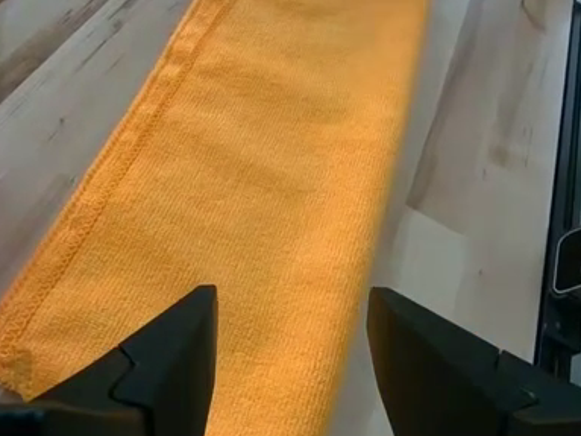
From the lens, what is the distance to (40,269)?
0.702ft

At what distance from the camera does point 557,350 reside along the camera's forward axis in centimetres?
28.6

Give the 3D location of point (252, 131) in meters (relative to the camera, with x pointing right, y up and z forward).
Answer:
(-0.023, 0.051, 0.291)

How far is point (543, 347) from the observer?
0.927ft

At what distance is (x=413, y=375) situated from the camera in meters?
0.082

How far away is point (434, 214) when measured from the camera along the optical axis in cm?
30.5

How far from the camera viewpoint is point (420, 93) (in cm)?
35.5

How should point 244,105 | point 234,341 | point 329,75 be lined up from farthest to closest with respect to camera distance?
point 329,75
point 244,105
point 234,341

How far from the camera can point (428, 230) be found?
0.975 feet

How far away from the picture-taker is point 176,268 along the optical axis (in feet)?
0.774

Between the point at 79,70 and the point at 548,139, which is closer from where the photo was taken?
the point at 79,70

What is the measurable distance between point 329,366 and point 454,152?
0.177 m

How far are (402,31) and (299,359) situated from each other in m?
0.262

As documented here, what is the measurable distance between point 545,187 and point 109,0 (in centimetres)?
31.4

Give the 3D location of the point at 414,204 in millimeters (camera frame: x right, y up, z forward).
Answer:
(75, 8, 304)

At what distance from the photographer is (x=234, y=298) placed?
0.238 meters

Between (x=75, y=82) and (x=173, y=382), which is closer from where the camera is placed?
(x=173, y=382)

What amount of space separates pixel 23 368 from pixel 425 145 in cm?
26.5

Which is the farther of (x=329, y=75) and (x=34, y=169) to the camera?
(x=329, y=75)

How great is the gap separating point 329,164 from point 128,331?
151mm

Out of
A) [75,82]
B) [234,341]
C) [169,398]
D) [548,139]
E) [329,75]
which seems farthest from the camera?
[548,139]

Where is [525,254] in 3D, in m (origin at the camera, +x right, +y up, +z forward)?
(0.145, -0.023, 0.312)

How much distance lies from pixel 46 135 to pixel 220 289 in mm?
121
